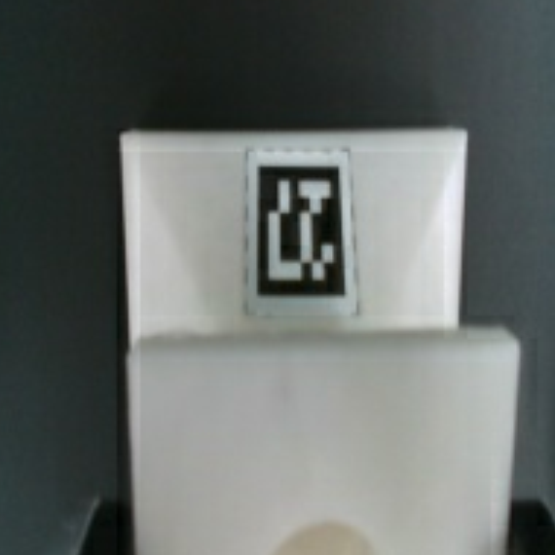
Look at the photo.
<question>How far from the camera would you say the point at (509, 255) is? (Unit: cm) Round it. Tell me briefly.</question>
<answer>It's roughly 13 cm from the lens.</answer>
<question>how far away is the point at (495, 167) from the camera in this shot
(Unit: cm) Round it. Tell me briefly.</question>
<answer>It's 13 cm away.</answer>
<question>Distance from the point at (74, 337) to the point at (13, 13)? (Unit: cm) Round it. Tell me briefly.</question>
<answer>About 5 cm, straight-line.</answer>
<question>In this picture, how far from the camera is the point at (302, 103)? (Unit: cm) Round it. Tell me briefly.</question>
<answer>Depth: 12 cm.</answer>
